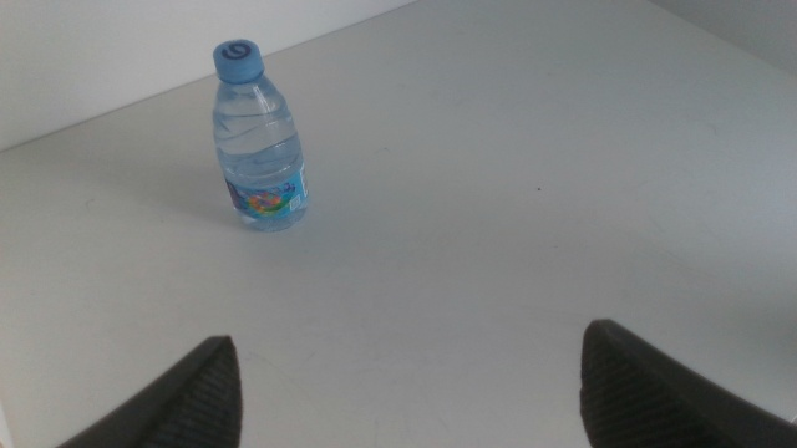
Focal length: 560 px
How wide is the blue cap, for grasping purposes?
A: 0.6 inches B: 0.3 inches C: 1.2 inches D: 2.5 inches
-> C
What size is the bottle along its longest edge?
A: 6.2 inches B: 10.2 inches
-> A
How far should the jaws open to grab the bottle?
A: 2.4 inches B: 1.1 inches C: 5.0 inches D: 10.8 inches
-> A
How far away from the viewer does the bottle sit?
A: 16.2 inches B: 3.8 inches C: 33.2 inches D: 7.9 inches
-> A
